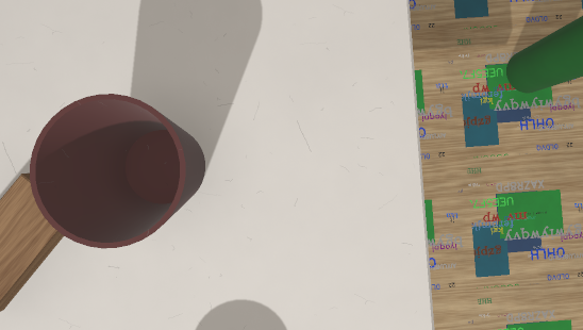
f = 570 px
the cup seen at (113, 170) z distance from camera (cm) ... 39.5
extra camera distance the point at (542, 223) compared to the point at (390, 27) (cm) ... 74.3
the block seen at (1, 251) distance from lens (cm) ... 40.0
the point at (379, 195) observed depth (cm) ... 40.0
